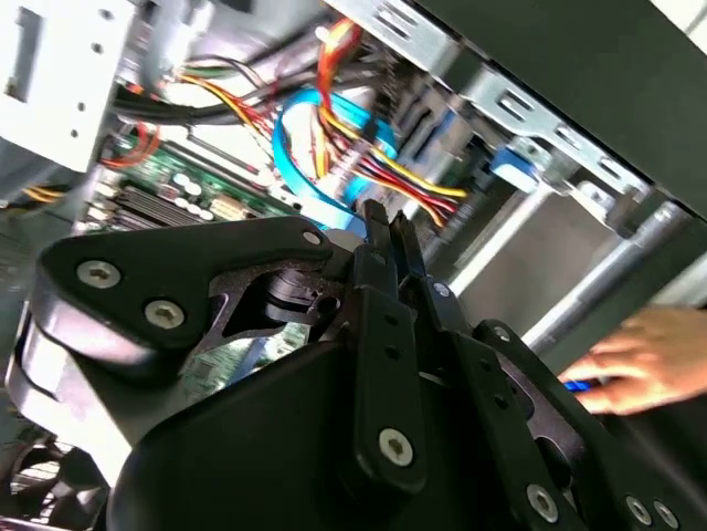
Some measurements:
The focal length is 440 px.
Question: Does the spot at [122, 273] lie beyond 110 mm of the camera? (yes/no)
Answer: no

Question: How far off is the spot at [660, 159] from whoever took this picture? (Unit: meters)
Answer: 0.149 m

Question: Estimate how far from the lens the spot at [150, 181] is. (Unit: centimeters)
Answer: 30.5 cm

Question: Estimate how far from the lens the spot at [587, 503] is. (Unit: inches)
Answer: 3.3 in

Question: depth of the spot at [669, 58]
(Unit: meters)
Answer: 0.131 m

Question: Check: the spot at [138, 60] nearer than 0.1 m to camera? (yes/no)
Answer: no

